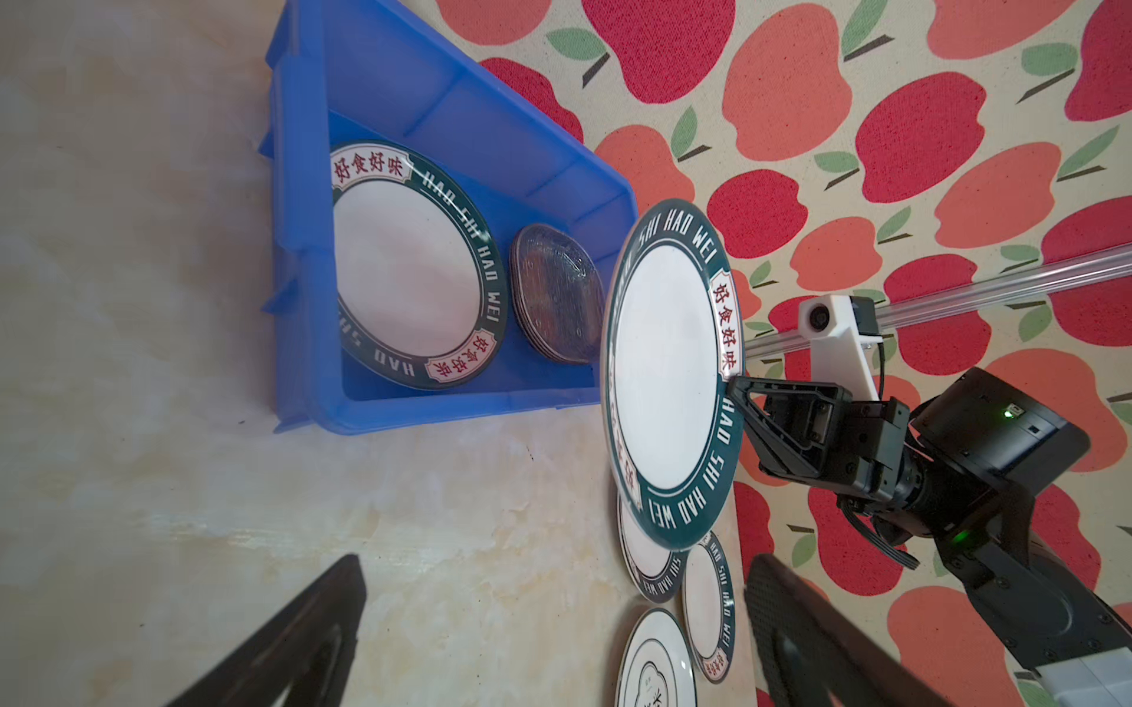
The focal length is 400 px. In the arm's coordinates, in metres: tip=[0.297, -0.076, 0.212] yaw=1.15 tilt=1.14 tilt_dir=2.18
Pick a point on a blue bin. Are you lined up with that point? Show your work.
Blue bin: at (371, 77)
Where the gripper would land if it went straight down: (273, 556)
Offset right in the image ≈ -0.029 m, ignoring height (the point only appears right of the landing spot because of the viewpoint)
Offset up in the image ≈ 0.281 m
Image right, in the arm's axes = (cos(yaw), sin(yaw)) = (cos(1.15), sin(1.15)) = (0.408, 0.913)
Image up, in the arm's axes = (-sin(yaw), cos(yaw)) = (-0.913, 0.408)
Move = offset right × image right + offset up × image up = -0.029 × (0.408, 0.913) + 0.281 × (-0.913, 0.408) = (-0.268, 0.088) m
Goal = tip + move = (0.297, -0.076) + (-0.268, 0.088) = (0.029, 0.012) m
Distance to move = √((-0.268)² + 0.088²) = 0.282 m
Lined up (within 0.02 m)? 0.282 ≥ 0.02, so no
